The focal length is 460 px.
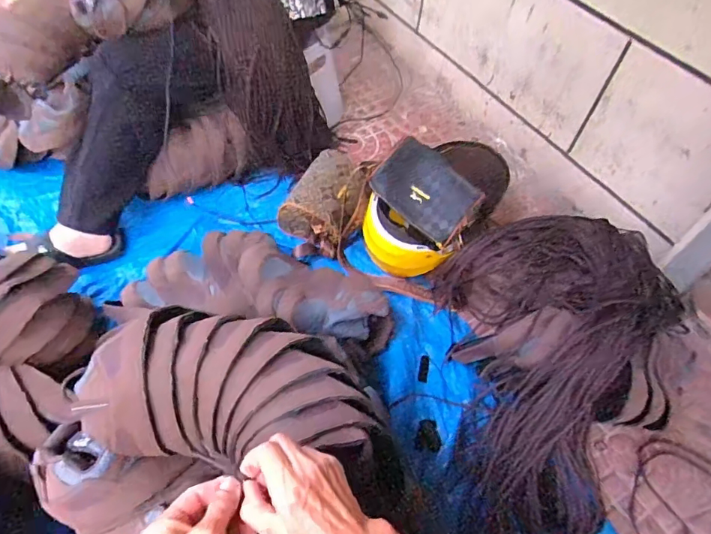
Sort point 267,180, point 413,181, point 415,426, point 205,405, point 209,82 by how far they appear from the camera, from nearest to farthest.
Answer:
point 205,405 → point 415,426 → point 413,181 → point 209,82 → point 267,180

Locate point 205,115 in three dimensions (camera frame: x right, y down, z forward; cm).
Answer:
(-35.2, -35.5, 109.4)

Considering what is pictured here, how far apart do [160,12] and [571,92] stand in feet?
3.058

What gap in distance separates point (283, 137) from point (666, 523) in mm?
1145

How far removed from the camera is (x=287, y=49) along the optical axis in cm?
108.1

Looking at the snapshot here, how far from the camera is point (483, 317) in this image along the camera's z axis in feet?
3.198

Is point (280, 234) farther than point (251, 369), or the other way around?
point (280, 234)

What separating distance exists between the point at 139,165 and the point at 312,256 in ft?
1.462

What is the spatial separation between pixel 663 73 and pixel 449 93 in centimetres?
68.1

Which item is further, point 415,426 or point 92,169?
point 92,169

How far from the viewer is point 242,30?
103.0 cm

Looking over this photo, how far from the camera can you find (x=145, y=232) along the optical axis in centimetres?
112.0

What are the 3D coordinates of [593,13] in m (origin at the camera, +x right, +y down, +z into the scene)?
(0.520, -0.553, 0.996)

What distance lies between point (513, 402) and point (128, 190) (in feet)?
3.084

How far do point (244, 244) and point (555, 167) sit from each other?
33.49 inches

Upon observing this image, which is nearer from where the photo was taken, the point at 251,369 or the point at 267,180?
the point at 251,369

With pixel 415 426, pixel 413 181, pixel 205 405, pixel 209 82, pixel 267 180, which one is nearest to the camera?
pixel 205 405

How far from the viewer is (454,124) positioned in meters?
1.409

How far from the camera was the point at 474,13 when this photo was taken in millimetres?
1273

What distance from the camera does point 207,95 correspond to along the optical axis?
107.5cm

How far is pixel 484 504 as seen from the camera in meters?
0.770

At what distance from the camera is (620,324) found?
2.471ft

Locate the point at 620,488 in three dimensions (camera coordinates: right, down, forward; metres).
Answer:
(0.486, 0.405, 0.829)
